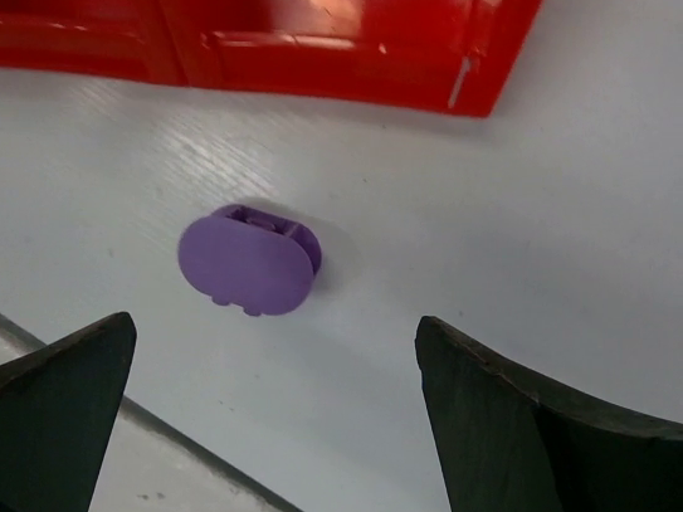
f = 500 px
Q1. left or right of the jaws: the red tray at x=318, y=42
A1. right

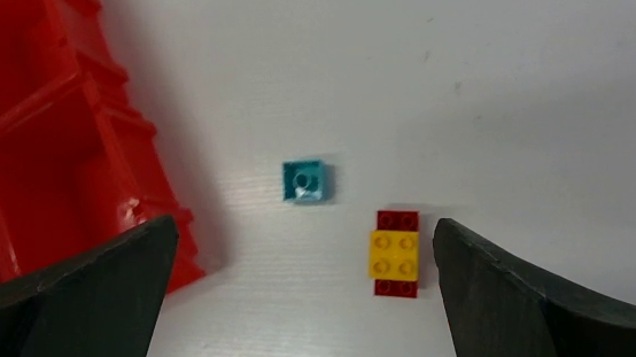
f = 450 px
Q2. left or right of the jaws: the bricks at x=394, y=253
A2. right

